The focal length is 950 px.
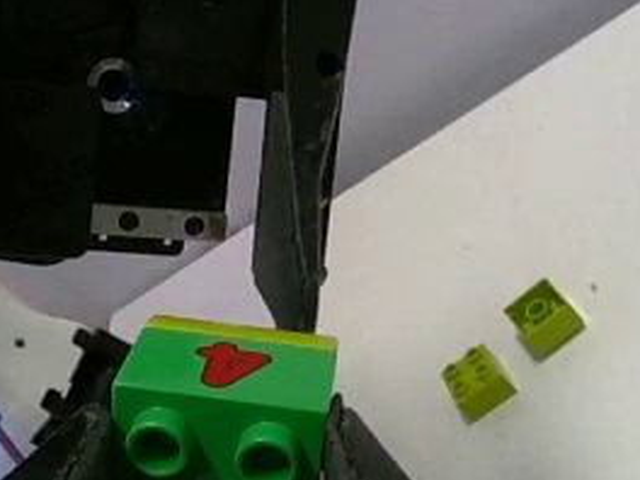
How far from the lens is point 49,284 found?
947 millimetres

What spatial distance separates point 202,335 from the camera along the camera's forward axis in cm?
15.1

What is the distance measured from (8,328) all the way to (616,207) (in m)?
0.379

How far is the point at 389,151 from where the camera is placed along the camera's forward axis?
859 millimetres

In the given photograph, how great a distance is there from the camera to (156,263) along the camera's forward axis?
0.927m

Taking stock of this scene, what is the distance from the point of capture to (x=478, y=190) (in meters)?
0.708

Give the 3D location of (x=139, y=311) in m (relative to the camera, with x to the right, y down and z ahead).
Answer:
(-0.179, 0.071, 0.929)

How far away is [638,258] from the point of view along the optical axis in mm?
559

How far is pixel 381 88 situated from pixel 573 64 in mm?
163

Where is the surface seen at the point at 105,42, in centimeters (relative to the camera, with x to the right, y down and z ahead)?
(-6.4, -5.8, 28.2)

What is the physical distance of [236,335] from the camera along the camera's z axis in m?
0.152

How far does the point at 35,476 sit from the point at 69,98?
0.180 m

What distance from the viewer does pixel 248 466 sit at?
0.442 ft

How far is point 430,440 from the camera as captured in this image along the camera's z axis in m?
0.569

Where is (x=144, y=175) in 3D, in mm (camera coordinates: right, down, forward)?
(-55, -19, 294)
